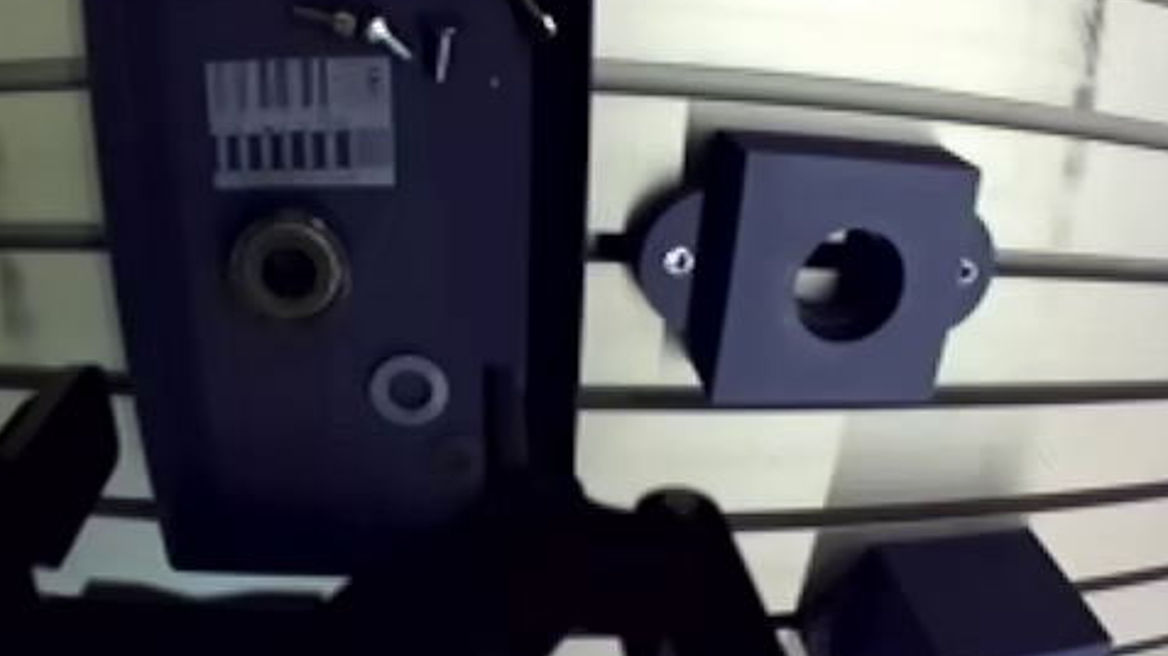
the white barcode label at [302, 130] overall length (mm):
50
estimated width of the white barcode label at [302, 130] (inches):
1.4
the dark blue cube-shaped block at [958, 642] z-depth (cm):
26.5
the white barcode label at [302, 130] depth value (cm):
25.0
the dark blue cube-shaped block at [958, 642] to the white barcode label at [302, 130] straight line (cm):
26.3
